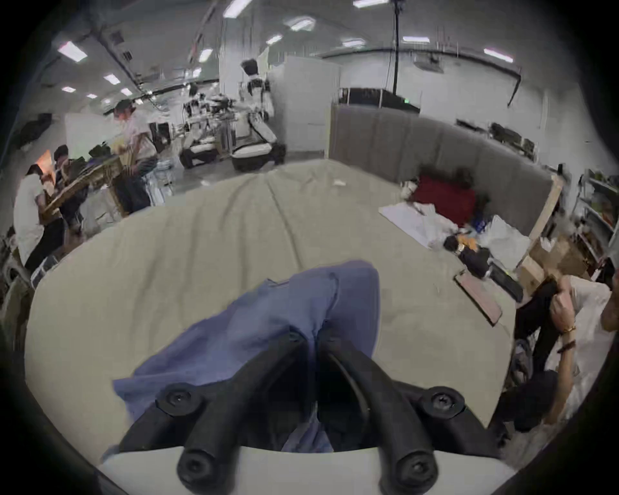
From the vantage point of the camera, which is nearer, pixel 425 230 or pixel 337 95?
pixel 425 230

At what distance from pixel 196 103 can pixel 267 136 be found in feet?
5.21

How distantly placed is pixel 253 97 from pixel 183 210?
1.89 meters

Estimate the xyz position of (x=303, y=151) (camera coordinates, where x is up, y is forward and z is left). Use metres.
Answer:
(1.658, 2.867, 0.111)

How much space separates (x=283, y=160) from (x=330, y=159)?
4.792 feet

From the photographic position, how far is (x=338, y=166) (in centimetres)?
90.7

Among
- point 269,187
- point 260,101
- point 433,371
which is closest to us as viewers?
point 433,371

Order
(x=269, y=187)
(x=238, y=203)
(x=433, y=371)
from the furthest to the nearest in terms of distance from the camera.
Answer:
(x=269, y=187) → (x=238, y=203) → (x=433, y=371)

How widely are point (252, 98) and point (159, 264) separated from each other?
214.8 centimetres

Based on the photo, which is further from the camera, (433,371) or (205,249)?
(205,249)

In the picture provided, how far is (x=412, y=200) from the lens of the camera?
0.62m

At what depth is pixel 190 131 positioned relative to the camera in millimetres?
2329

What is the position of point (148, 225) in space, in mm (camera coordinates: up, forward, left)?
(81, 483, 571)

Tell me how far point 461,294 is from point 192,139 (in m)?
3.84

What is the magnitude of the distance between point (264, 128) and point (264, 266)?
2.31 metres

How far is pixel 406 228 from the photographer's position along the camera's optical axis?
19.50 inches

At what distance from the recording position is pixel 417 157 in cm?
61.9

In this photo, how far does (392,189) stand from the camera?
71.2 cm

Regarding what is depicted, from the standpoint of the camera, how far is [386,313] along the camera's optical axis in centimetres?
29.4

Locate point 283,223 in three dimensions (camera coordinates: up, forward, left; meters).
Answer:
(0.067, 0.491, 0.071)

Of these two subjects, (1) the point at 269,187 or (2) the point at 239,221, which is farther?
(1) the point at 269,187

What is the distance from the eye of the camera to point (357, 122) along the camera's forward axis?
2.520 ft

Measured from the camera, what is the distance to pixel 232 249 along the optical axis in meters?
0.40
